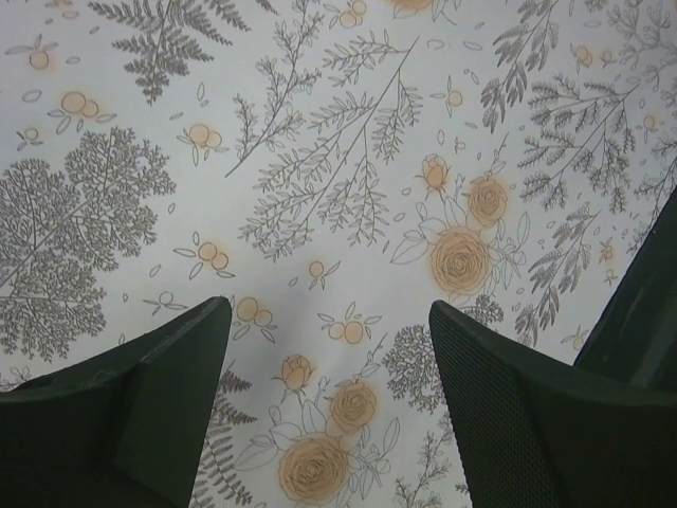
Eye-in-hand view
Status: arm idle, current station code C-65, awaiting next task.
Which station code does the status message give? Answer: Station code C-65
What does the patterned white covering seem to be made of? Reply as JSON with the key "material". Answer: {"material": "fabric or plastic sheeting"}
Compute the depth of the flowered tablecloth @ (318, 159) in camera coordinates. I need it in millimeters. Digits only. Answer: 229
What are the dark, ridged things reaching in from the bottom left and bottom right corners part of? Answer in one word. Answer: Gripper
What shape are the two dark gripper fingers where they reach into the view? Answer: They are broad and blocky, with rounded corners at their tips.
